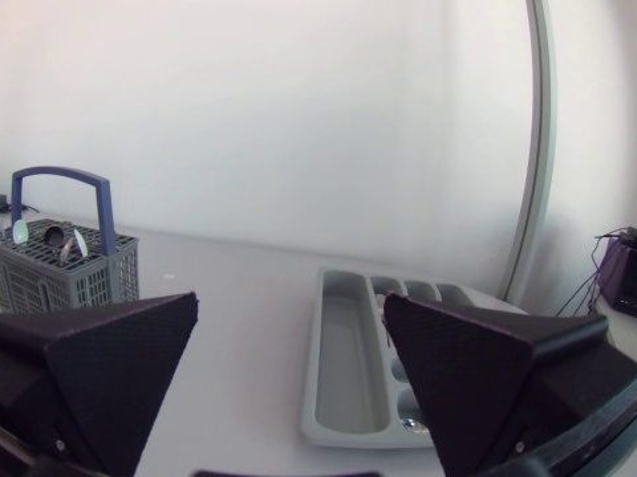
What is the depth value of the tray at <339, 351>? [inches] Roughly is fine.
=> 16 inches
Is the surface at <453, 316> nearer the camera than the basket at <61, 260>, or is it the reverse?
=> the surface at <453, 316>
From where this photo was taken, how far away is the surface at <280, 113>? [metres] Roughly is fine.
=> 0.73 metres
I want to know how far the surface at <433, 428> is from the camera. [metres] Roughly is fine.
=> 0.07 metres
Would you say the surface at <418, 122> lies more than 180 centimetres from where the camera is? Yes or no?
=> no
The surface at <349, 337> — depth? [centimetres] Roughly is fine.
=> 44 centimetres
